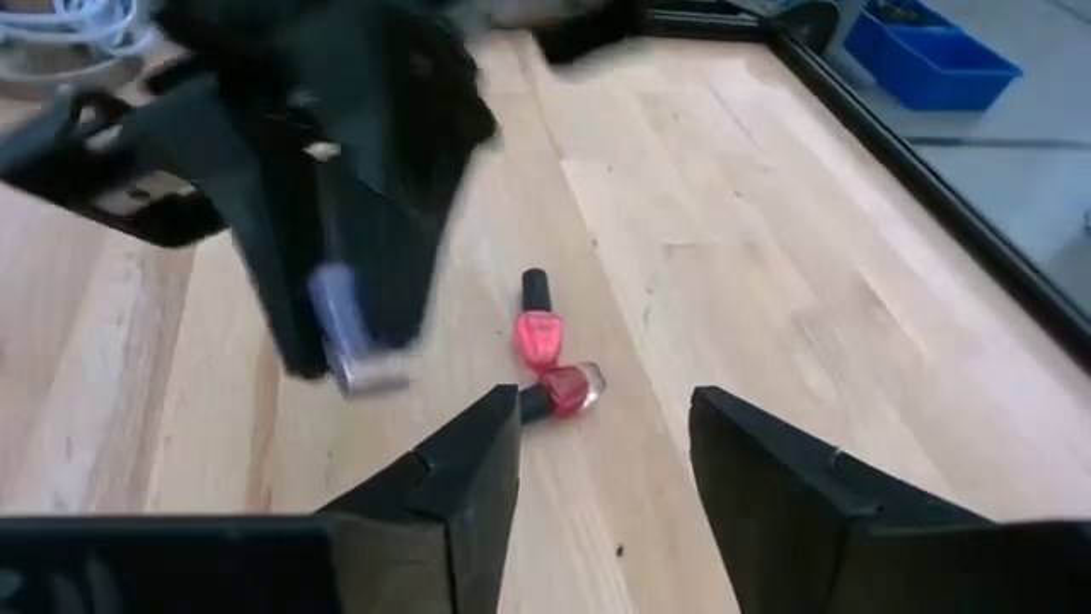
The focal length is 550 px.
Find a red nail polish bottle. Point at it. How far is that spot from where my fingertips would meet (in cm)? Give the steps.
Where the fingertips would meet: pixel (601, 404), depth ≈ 10.9 cm
Red nail polish bottle: pixel (539, 326), depth ≈ 28.8 cm
Forward = object depth − fingertip depth = 28.8 − 10.9 = 17.9 cm
Right of the fingertips ≈ -1.5 cm
Down from the fingertips ≈ -1.0 cm
Distance = √(forward² + right² + down²) = √(17.9² + (-1.5)² + (-1.0)²) = 18.0 cm
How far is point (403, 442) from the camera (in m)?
0.250
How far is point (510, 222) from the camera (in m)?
0.355
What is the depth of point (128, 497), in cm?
21.8
